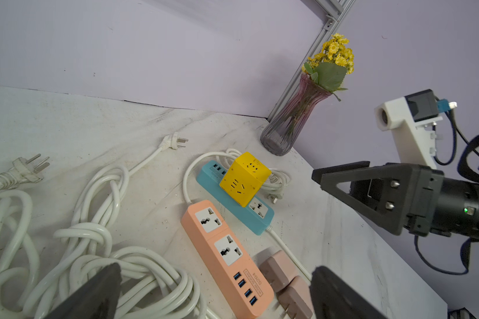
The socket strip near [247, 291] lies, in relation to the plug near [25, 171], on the right side of it in the image.
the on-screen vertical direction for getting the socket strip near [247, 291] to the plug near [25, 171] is up
